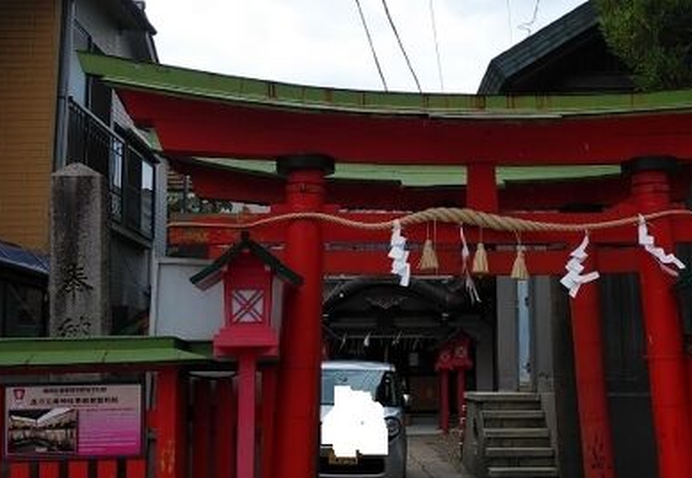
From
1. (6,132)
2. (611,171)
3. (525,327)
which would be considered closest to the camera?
(611,171)

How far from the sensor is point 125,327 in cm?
1473

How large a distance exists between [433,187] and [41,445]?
531 cm

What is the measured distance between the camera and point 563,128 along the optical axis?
7.81 meters

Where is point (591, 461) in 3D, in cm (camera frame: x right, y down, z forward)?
(271, 245, 991)

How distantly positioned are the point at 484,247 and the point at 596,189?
2.80m

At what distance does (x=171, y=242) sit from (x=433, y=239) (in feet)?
8.30

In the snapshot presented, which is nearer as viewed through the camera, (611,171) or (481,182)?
(481,182)

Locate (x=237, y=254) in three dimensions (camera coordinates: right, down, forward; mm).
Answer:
(-799, 120, 6939)

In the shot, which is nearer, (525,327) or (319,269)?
(319,269)

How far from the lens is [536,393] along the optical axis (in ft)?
48.8

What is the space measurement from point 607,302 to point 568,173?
2.74 m

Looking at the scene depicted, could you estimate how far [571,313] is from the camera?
10.6m

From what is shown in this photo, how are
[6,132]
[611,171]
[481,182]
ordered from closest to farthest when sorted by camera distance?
[481,182] → [611,171] → [6,132]

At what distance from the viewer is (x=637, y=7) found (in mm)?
8612

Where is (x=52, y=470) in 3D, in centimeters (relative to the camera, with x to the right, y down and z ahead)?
(-209, 166, 677)

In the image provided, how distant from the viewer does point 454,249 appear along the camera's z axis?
7.95m

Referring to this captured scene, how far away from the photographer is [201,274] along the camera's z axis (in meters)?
6.94

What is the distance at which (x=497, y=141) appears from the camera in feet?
26.1

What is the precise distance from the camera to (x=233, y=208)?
3499 centimetres

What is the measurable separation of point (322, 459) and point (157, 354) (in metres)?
6.93

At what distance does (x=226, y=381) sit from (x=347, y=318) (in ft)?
57.7

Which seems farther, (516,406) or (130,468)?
(516,406)
